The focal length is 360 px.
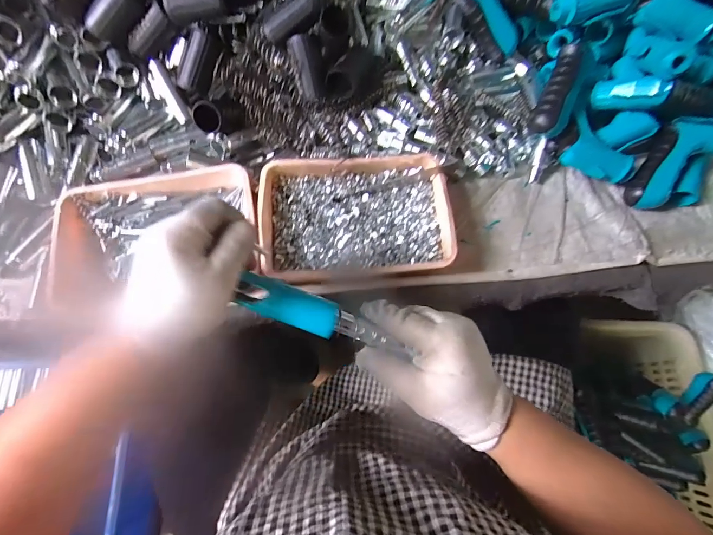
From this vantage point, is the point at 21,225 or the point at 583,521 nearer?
the point at 583,521

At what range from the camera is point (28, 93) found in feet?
1.268

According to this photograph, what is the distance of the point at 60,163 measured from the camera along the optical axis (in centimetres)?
40.4

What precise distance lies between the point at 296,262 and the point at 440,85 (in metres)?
0.279

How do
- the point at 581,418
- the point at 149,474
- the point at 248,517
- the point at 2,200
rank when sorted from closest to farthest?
the point at 248,517 < the point at 2,200 < the point at 149,474 < the point at 581,418

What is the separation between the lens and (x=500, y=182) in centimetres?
45.3

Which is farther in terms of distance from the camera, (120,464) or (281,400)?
(281,400)

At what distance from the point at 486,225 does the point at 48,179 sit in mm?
496

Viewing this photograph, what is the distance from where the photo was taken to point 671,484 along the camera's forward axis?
669 millimetres

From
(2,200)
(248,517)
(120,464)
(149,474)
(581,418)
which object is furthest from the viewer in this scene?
(581,418)

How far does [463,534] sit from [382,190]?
32.5 centimetres

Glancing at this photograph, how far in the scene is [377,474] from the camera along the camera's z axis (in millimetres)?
309

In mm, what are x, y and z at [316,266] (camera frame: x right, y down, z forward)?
(-43, -1, 391)

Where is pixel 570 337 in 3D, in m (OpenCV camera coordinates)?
(0.319, 0.105, 0.542)

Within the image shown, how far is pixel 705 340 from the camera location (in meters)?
0.718

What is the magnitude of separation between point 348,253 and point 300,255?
52 millimetres

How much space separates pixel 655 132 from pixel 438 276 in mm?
309

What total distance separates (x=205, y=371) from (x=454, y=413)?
0.505 metres

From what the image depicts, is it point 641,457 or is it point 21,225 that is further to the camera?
point 641,457

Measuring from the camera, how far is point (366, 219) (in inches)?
16.18

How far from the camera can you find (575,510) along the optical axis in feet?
0.902

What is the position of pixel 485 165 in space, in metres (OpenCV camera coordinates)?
(0.158, -0.125, 0.446)

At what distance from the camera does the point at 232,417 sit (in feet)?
2.132
